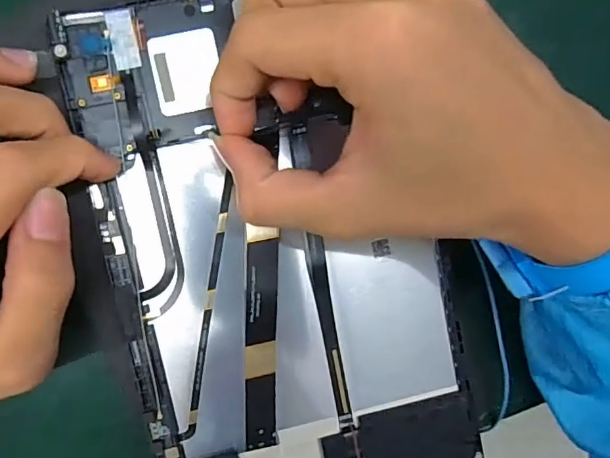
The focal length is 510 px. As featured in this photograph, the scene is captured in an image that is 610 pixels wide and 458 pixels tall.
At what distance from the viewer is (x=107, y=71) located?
203mm

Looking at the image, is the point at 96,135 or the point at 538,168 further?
the point at 96,135

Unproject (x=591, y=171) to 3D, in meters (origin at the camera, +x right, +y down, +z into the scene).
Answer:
(0.096, -0.019, 0.188)

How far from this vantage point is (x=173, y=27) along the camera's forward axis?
0.21 m

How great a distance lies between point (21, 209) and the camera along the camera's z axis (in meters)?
0.16

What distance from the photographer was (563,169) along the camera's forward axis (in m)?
0.18

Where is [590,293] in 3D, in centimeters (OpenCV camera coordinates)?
(10.5, 2.5, 20.2)

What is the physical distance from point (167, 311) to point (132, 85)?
0.10m

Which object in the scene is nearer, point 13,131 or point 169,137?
point 13,131

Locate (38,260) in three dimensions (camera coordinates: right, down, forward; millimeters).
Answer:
(-92, 11, 163)

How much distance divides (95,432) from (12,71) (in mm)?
173

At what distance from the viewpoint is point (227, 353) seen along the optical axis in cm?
22.0

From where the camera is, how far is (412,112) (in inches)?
6.06

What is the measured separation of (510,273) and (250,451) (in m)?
0.14

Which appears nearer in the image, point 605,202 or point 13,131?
point 13,131

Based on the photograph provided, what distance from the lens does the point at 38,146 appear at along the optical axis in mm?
161

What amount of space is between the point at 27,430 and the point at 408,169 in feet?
0.70

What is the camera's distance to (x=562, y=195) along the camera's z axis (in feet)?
0.60

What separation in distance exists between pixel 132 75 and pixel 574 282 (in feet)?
0.63

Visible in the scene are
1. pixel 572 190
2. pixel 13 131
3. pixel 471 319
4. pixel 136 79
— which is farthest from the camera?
pixel 471 319

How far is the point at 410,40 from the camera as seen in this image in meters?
0.14

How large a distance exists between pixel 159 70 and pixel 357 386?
0.541 feet

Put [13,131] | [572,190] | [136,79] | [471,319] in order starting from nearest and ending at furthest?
[13,131] < [572,190] < [136,79] < [471,319]
